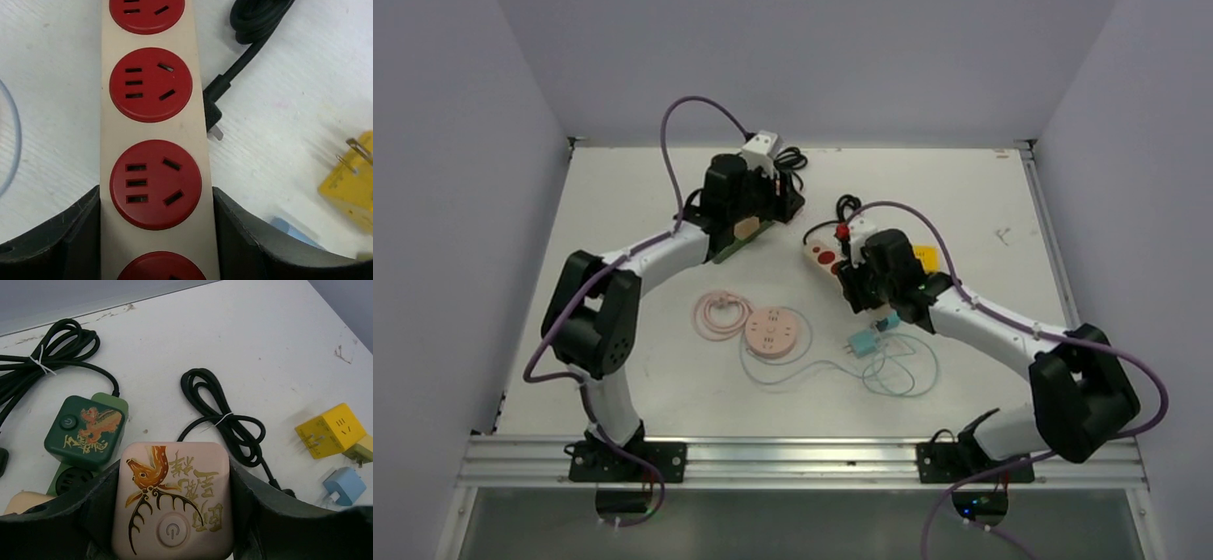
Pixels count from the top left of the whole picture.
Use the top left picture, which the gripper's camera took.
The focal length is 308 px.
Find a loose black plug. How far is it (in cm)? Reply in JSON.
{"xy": [214, 117], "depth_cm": 18.9}
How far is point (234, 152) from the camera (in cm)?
22.5
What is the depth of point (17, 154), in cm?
21.7
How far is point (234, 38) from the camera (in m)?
0.219
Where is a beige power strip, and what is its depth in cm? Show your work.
Location: (152, 113)
Edges: (101, 152), (207, 151)
Apparent span = √((207 − 101)² + (152 − 151)²) = 106 px
Actual span ≈ 4.4 cm
Distance from the camera = focal length × actual span ÷ apparent span = 308 × 4.4 ÷ 106 = 12.8 cm
